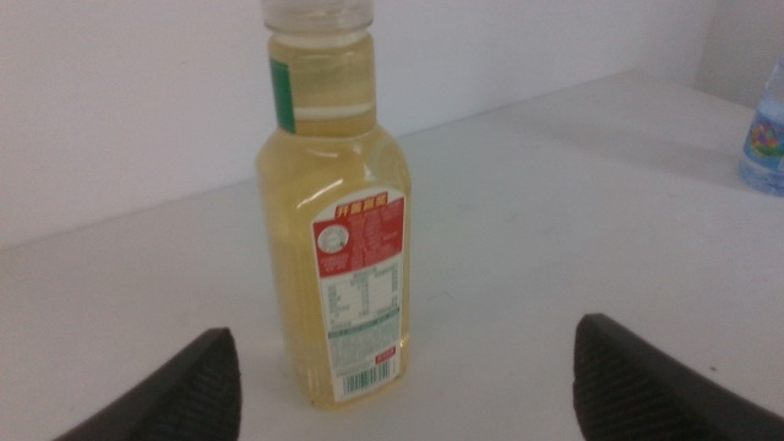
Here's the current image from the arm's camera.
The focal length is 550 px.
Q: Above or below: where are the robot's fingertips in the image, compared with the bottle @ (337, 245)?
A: Below
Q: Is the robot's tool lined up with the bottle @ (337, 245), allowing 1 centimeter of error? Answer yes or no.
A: No
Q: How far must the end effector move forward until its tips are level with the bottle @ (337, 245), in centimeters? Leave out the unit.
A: 11.3
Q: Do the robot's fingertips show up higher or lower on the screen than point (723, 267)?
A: Lower
